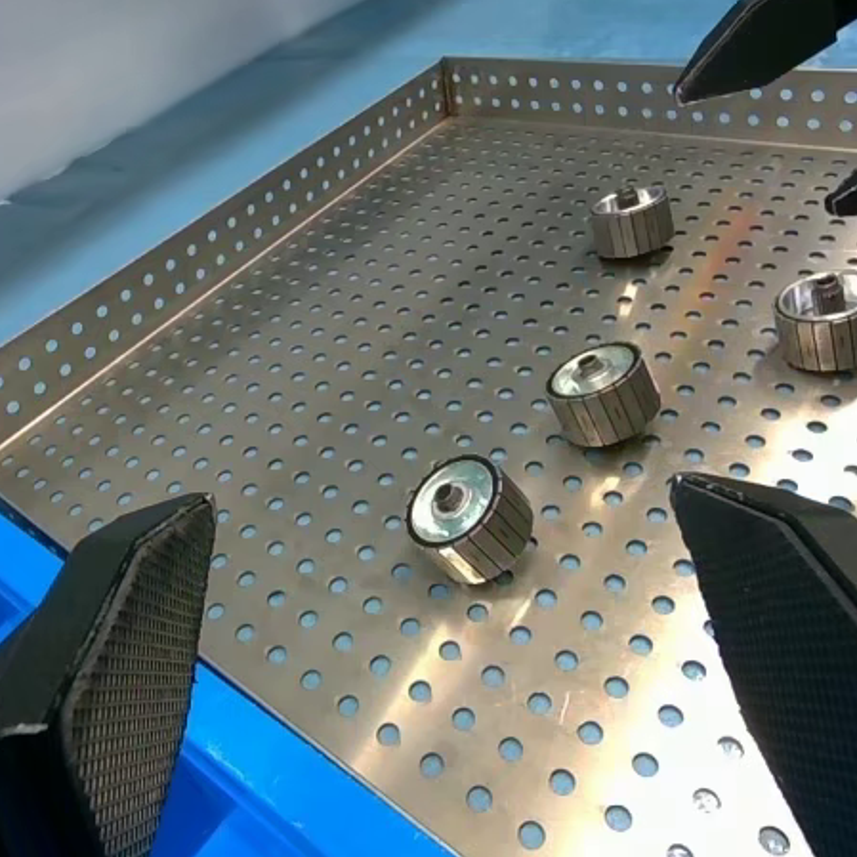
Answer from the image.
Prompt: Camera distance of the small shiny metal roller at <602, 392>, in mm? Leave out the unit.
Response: 249

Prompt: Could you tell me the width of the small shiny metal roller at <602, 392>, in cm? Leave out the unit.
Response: 3.5

